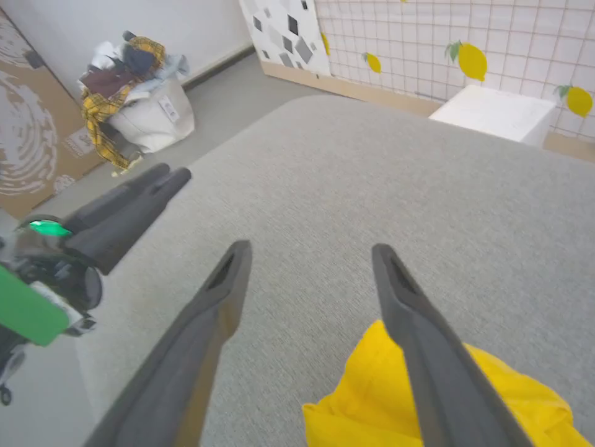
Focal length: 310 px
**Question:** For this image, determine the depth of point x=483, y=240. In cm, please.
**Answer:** About 24.4 cm.

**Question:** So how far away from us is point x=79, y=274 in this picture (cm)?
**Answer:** I'd say 18.1 cm.

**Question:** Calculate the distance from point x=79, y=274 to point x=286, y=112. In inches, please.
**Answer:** Around 16.7 in, point to point.

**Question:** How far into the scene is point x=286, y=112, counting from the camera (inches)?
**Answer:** About 20.7 in.

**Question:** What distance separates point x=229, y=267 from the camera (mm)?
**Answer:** It's 95 mm away.

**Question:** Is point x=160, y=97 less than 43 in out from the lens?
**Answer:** no

